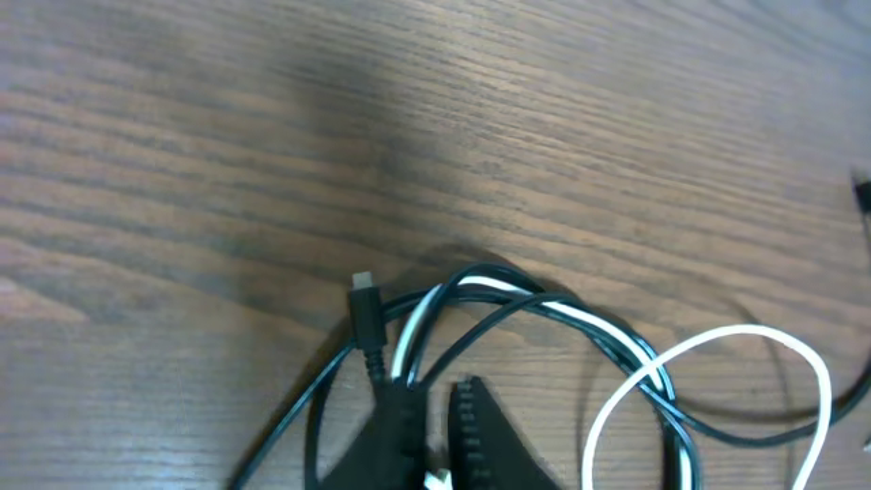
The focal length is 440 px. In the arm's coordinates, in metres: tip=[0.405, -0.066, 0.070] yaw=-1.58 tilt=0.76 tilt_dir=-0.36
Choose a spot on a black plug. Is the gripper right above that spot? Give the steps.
Black plug: at (364, 297)
Where the gripper would land: (371, 382)
Offset right in the picture ≈ -0.006 m
Offset up in the picture ≈ 0.031 m
Picture right, in the arm's axes = (cos(yaw), sin(yaw)) = (cos(-1.58), sin(-1.58)) = (-0.009, -1.000)
Picture up, in the arm's axes = (-sin(yaw), cos(yaw)) = (1.000, -0.009)
Move = offset right × picture right + offset up × picture up = -0.006 × (-0.009, -1.000) + 0.031 × (1.000, -0.009) = (0.031, 0.006) m
Goal = tip + move = (0.405, -0.066) + (0.031, 0.006) = (0.436, -0.060) m
Distance to move = √(0.031² + 0.006²) = 0.032 m
Lined up (within 0.02 m)? 0.032 ≥ 0.02, so no
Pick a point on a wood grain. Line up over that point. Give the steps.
Wood grain: at (261, 147)
Where the gripper would land: (371, 382)
Offset right in the picture ≈ -0.048 m
Offset up in the picture ≈ 0.090 m
Picture right, in the arm's axes = (cos(yaw), sin(yaw)) = (cos(-1.58), sin(-1.58)) = (-0.009, -1.000)
Picture up, in the arm's axes = (-sin(yaw), cos(yaw)) = (1.000, -0.009)
Move = offset right × picture right + offset up × picture up = -0.048 × (-0.009, -1.000) + 0.090 × (1.000, -0.009) = (0.090, 0.047) m
Goal = tip + move = (0.405, -0.066) + (0.090, 0.047) = (0.495, -0.019) m
Distance to move = √(0.090² + 0.047²) = 0.102 m
Lined up to begin with (within 0.02 m)? 0.102 ≥ 0.02, so no
